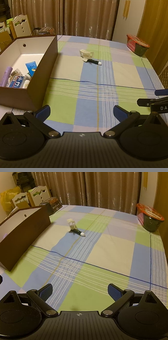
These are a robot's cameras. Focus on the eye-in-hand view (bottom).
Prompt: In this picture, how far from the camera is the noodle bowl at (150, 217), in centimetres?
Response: ~34.8 centimetres

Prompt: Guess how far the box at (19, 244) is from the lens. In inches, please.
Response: ~12.9 inches

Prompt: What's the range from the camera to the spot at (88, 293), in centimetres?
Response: ~24.1 centimetres

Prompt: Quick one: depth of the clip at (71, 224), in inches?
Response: ~15.7 inches

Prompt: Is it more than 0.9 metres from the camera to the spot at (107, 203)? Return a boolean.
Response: true

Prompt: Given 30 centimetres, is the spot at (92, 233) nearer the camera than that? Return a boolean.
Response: false

